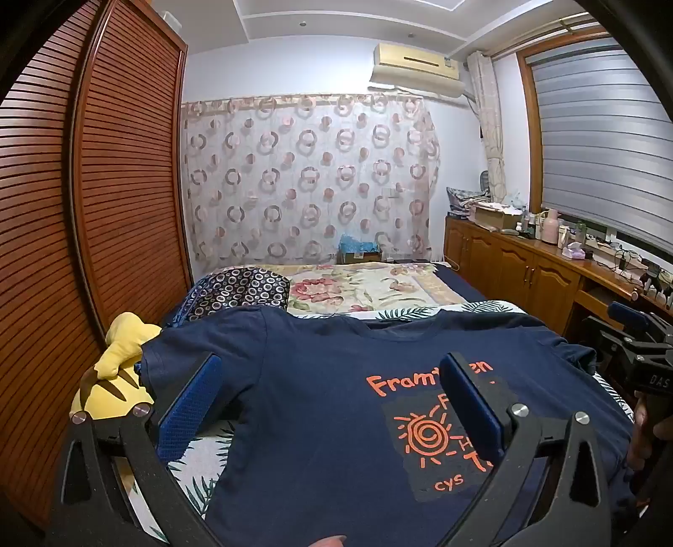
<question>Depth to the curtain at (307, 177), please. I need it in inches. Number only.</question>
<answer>77.9</answer>
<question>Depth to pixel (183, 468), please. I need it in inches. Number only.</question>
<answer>7.3</answer>
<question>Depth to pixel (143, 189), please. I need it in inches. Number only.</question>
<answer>30.8</answer>
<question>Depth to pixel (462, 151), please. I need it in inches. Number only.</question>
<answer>79.4</answer>
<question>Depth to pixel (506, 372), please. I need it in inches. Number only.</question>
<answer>12.2</answer>
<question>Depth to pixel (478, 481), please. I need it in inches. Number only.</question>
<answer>6.6</answer>
